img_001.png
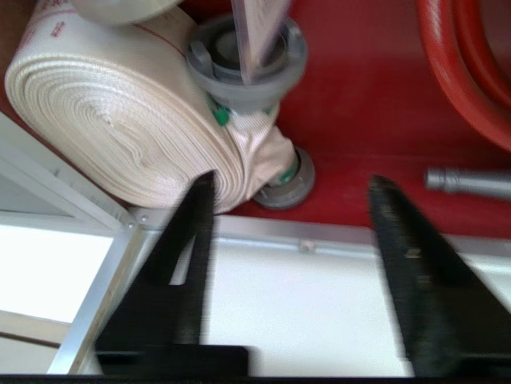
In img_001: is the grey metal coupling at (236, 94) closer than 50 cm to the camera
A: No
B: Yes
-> B
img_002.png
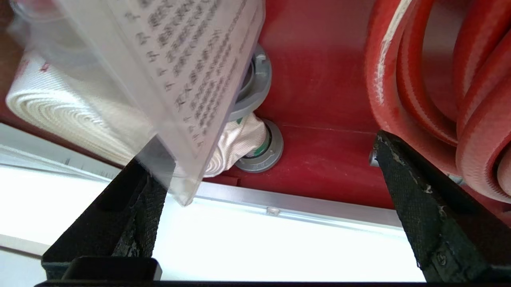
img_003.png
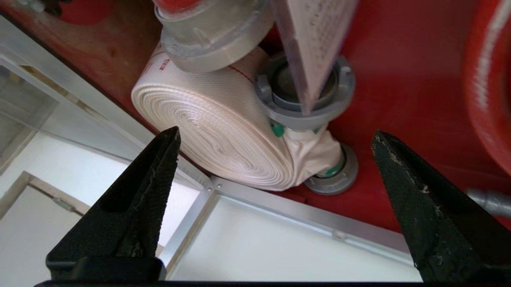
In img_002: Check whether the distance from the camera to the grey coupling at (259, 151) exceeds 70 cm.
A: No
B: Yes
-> A
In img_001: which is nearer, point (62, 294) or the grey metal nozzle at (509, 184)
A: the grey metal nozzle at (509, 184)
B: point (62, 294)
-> A
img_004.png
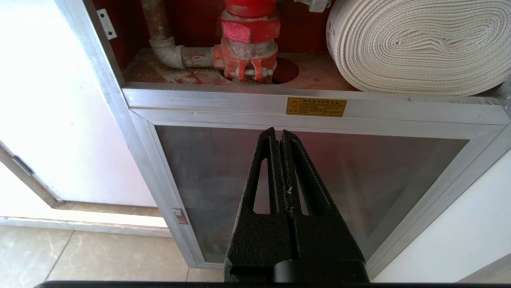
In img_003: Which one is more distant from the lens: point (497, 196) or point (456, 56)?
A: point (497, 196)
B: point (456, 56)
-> A
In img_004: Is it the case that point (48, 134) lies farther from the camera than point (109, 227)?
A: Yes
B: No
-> B
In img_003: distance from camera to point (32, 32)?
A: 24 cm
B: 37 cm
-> A
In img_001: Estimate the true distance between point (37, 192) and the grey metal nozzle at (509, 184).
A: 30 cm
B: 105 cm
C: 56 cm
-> C
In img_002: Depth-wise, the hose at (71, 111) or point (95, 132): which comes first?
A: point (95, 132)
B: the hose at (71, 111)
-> B
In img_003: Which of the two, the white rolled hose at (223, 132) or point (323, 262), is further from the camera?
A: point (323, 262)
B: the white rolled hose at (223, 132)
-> A
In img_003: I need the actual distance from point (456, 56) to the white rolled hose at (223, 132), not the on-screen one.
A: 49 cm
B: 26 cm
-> B
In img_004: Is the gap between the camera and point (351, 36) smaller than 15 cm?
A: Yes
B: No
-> B
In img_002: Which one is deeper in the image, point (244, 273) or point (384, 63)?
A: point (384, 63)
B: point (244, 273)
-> B
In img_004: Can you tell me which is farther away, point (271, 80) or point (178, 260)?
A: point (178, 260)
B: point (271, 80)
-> A
